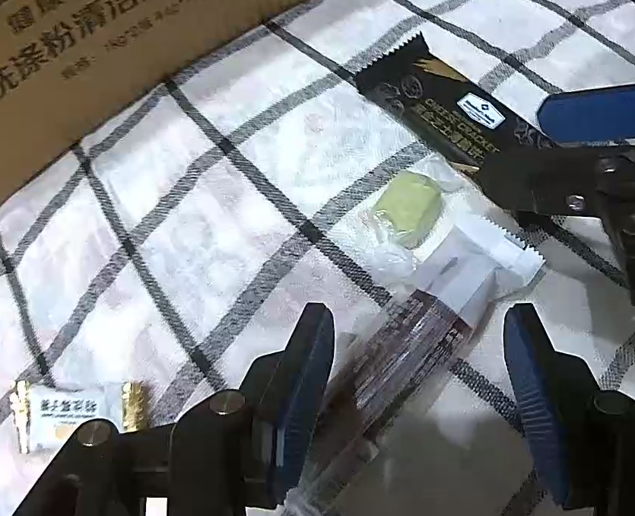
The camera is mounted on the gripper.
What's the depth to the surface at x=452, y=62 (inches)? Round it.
~7 in
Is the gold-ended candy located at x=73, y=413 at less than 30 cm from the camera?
yes
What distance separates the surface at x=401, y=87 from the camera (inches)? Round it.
~7 in
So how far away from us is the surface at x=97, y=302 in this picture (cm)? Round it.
~16 cm
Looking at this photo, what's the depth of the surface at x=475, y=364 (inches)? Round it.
~5 in
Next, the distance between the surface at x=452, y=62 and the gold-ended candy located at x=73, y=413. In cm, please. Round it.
~21 cm
